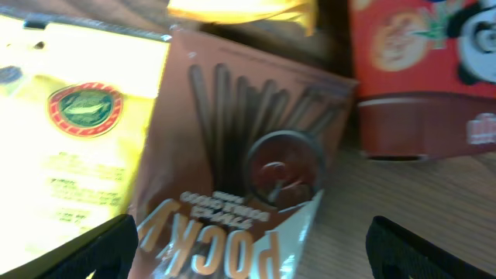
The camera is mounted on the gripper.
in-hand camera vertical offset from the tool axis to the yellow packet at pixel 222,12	Up by 3 inches
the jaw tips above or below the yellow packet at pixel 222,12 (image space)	Below
